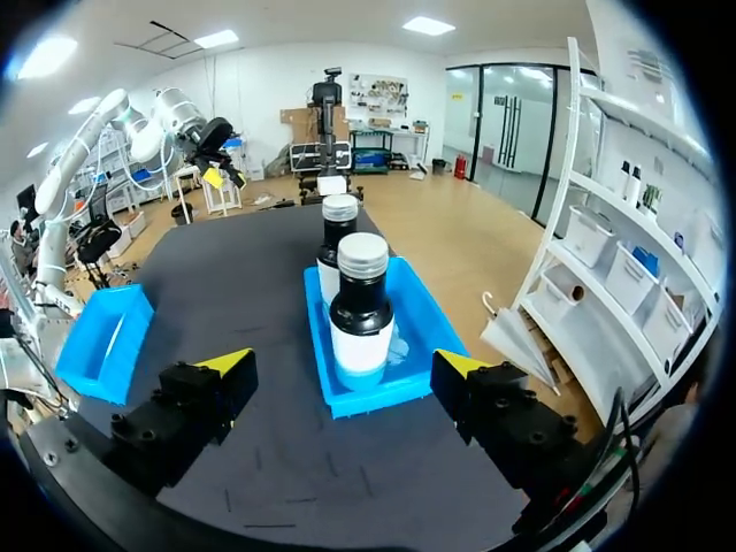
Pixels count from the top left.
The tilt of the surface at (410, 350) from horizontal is 2°.
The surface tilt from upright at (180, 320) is 90°.
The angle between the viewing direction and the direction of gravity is 52°.
